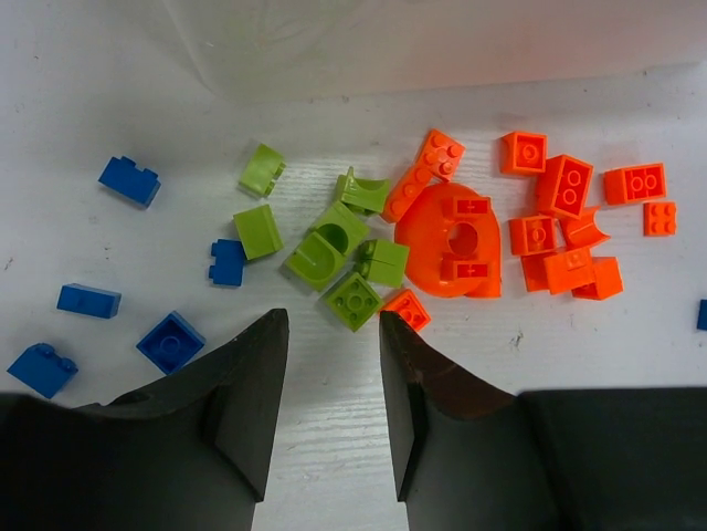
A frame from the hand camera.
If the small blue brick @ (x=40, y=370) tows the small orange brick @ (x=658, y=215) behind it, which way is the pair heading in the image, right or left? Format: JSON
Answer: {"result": "left"}
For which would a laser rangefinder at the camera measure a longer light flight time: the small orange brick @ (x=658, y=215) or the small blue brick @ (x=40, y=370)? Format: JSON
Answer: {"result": "the small orange brick"}
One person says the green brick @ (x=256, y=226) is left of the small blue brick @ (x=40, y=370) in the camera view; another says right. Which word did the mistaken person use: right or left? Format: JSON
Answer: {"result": "left"}
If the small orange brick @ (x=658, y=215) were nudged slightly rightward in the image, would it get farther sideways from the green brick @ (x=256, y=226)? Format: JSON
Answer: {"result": "yes"}
